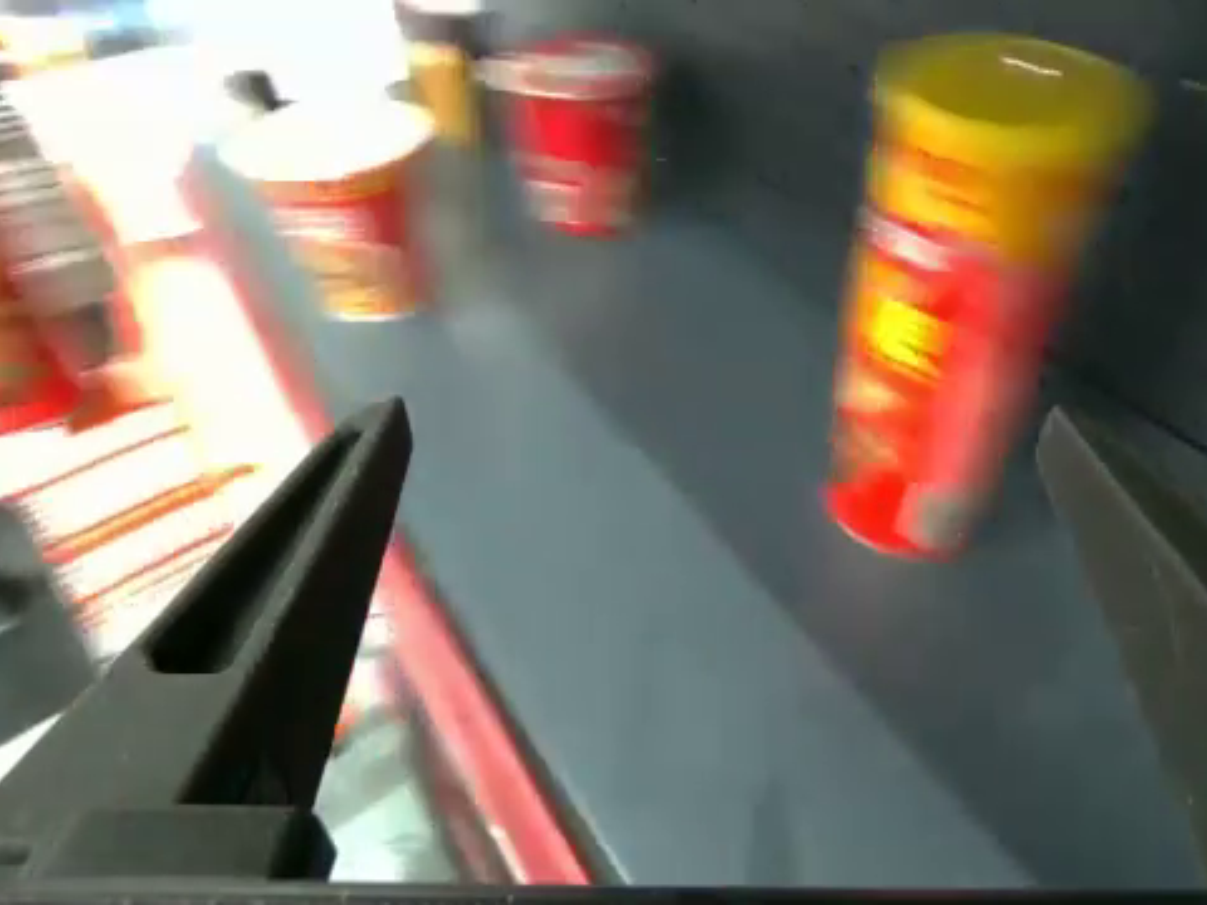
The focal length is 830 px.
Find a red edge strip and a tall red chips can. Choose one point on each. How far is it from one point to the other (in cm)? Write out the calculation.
Red edge strip: at (433, 662), depth ~ 35.7 cm
Tall red chips can: at (579, 79), depth ~ 50.8 cm
Difference in the image plane ~ 32.6 cm
Depth difference = 50.8 - 35.7 = 15.1 cm
Straight-line distance = sqrt(difference in the image plane**2 + depth difference**2) = sqrt(32.6**2 + 15.1**2) = 35.9 cm
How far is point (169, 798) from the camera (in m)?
0.06
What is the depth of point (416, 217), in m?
0.48
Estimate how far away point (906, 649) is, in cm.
35.8
